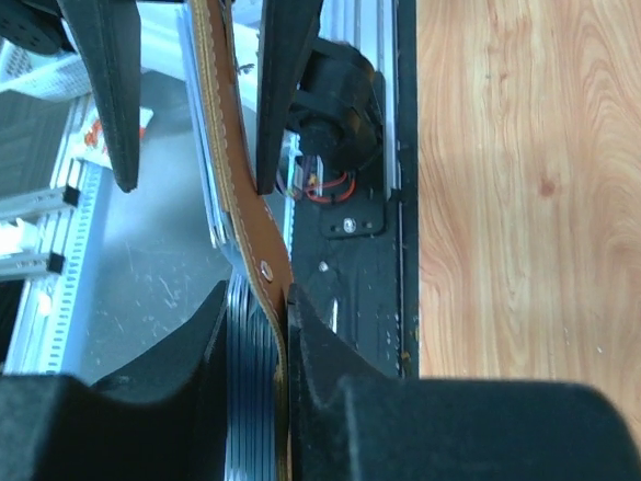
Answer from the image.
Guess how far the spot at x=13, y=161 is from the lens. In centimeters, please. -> 239.5
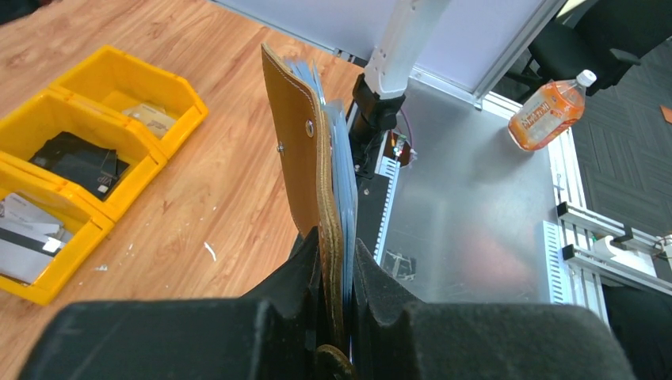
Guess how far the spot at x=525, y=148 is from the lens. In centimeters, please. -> 82.7
